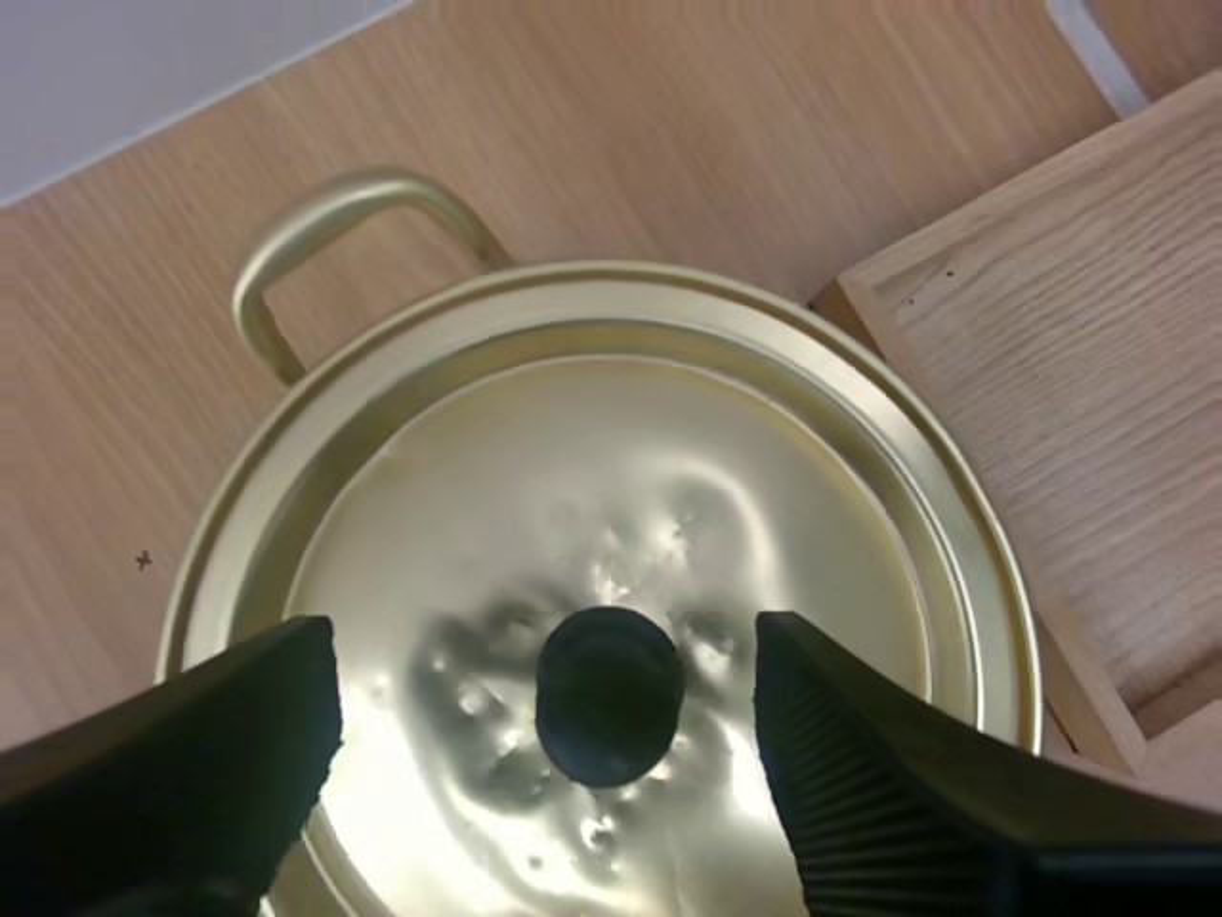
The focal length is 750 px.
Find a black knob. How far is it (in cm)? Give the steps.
Position in the image: (606, 690)
Opposite edges: (611, 606), (611, 788)
Size in the image = 788 - 606 = 182 px
Actual size ≈ 3.0 cm
Depth = focal length · actual size / size in the image = 750 · 3.0 / 182 = 12.4 cm
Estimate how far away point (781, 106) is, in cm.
24.0
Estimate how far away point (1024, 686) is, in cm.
15.1
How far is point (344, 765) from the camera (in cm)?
14.8
